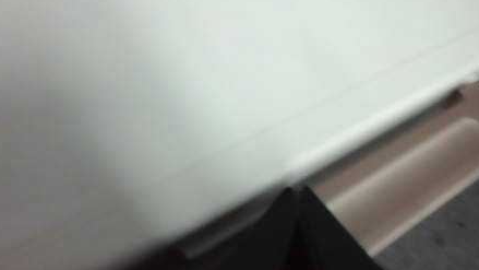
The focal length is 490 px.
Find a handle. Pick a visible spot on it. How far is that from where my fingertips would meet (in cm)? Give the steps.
Where the fingertips would meet: pixel (302, 200), depth ≈ 12.3 cm
Handle: pixel (431, 157), depth ≈ 15.2 cm
Ahead = object depth - fingertip depth = 15.2 - 12.3 = 2.9 cm
Right of the fingertips ≈ 4.0 cm
Down from the fingertips ≈ -0.6 cm
Distance = √(ahead² + right² + down²) = √(2.9² + 4.0² + (-0.6)²) = 5.0 cm
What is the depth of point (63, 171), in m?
0.11
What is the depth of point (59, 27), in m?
0.13
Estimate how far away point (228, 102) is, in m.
0.13
